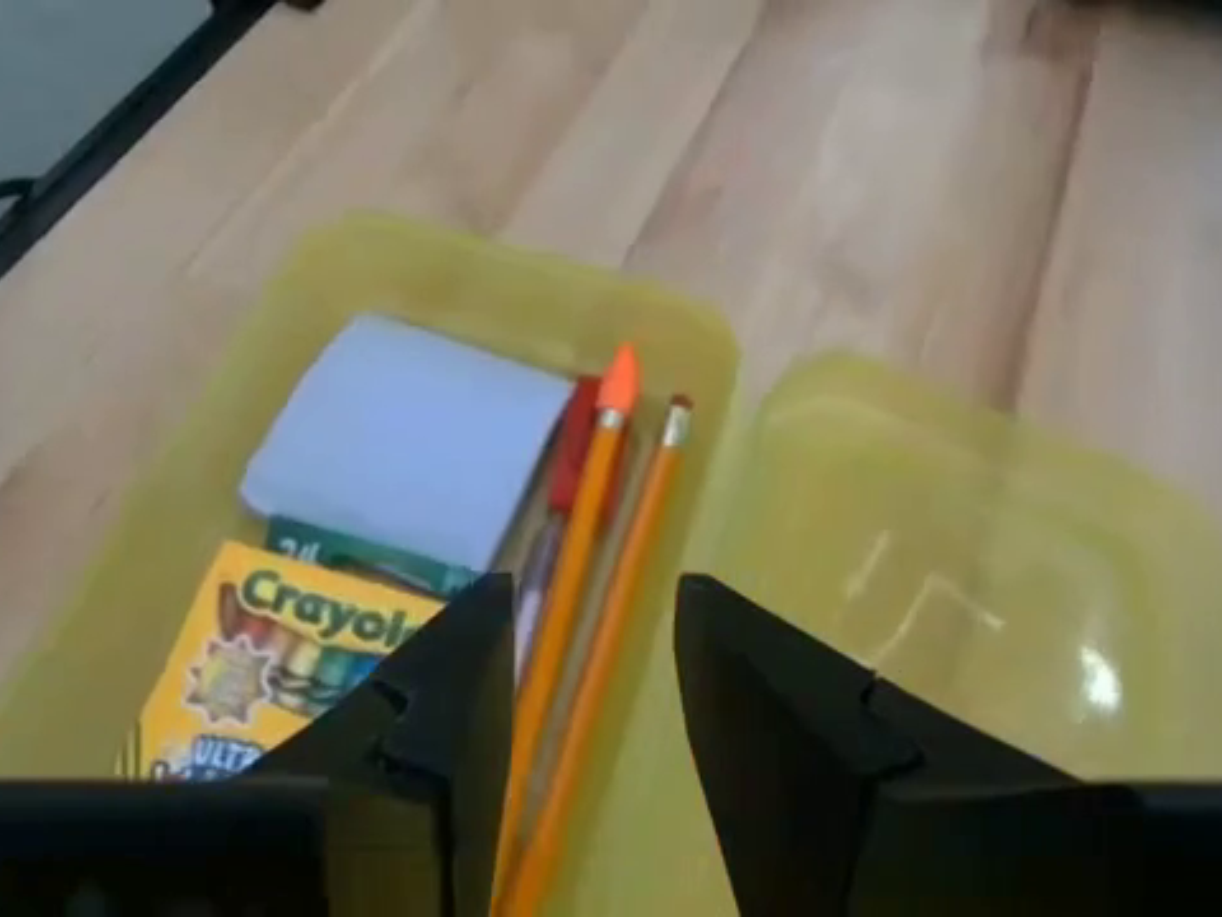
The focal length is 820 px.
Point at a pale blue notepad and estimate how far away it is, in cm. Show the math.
Position in the image: (393, 459)
Edges: (288, 403), (527, 486)
Size in pixels = sqrt((527 - 288)^2 + (486 - 403)^2) = 253 px
Physical size ≈ 7.7 cm
Depth = focal length * physical size / size in pixels = 820 * 7.7 / 253 = 25.0 cm
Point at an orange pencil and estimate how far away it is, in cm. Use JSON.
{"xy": [528, 882], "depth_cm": 19.4}
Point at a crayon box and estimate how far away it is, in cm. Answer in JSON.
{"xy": [291, 627], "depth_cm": 19.8}
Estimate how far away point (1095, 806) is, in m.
0.039
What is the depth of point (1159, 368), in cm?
27.2
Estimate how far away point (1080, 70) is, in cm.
34.3
